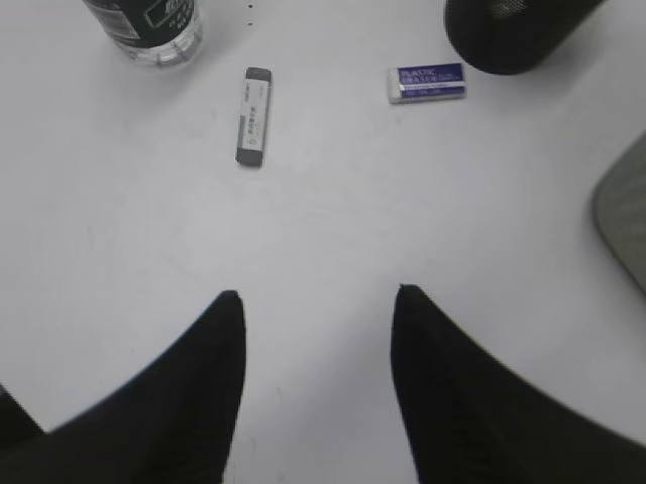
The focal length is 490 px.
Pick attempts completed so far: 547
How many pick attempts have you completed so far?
I have completed 547 pick attempts so far.

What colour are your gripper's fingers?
Black

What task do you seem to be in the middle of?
Probably picking up small stationery items

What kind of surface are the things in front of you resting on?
A smooth white tabletop

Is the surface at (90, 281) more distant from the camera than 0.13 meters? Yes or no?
yes

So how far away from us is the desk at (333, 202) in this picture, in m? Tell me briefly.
The desk at (333, 202) sits 0.309 meters from the camera.

